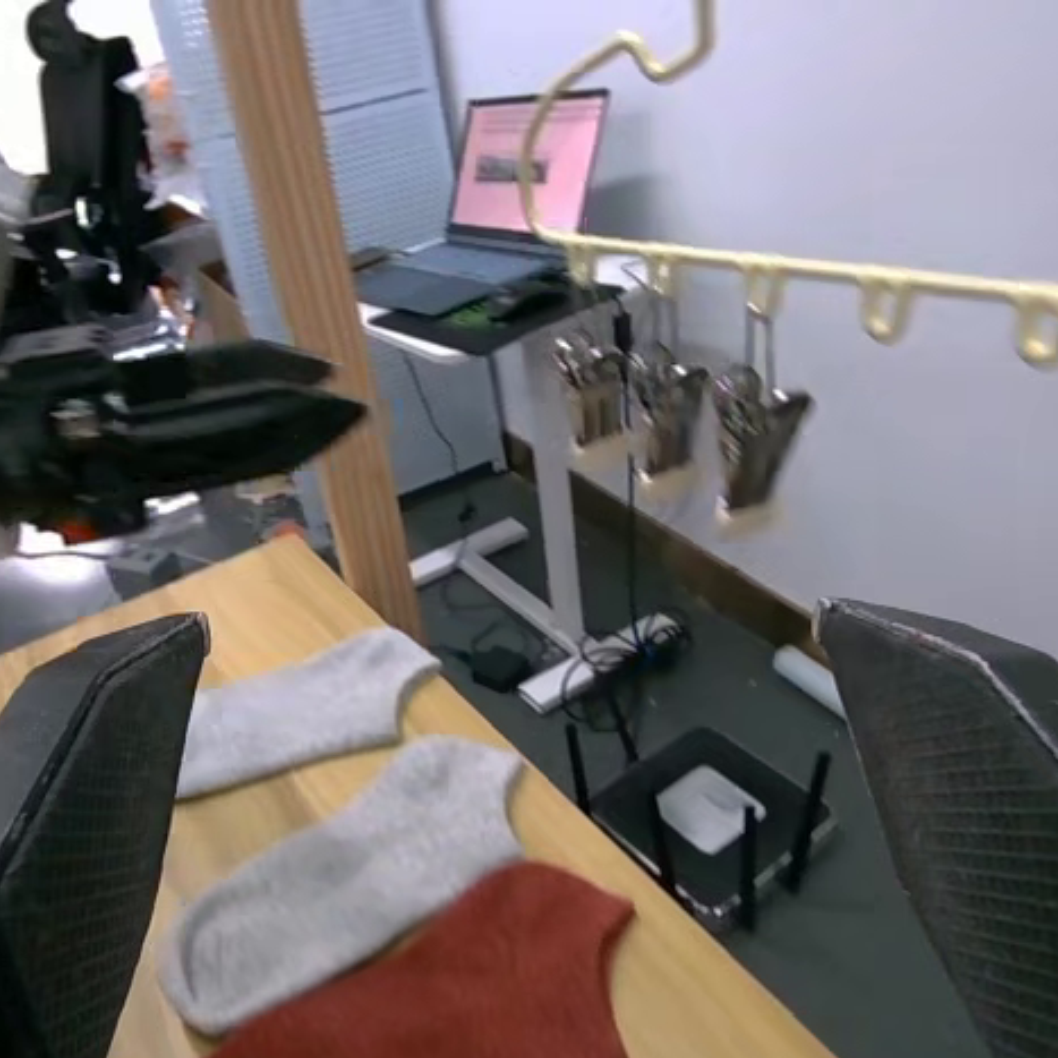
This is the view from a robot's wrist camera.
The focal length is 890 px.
> How far is the soft light grey ankle sock at (316, 905) from where the picture was taken (cm)? A rough figure will do. Tell me briefly.
Around 39cm.
> How much length does the soft light grey ankle sock at (316, 905) have (cm)? A rough figure will do. Tell me briefly.
Maybe 19cm.
